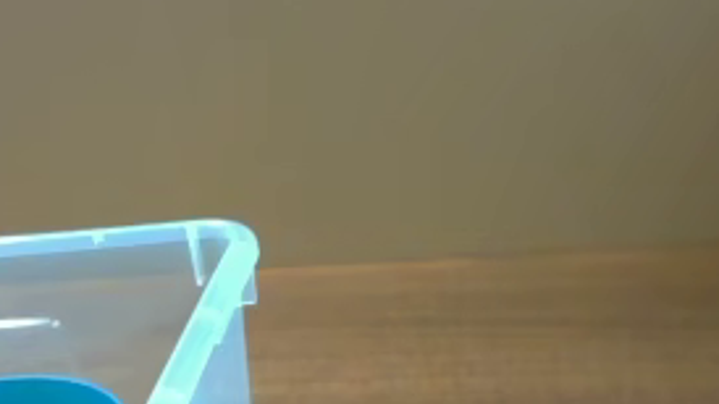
Determine whether pixel x=289, y=344 is positioned at a distance of less than 50 in from the camera. Return a boolean.

true

Determine whether pixel x=32, y=85 is positioned at a distance of less than 50 in from the camera. Return a boolean.

true

Determine whether pixel x=665, y=219 is positioned at a distance of less than 15 in from the camera. Return a boolean.

false

Determine whether pixel x=95, y=224 is positioned at a distance of less than 50 in from the camera. Return a boolean.

true

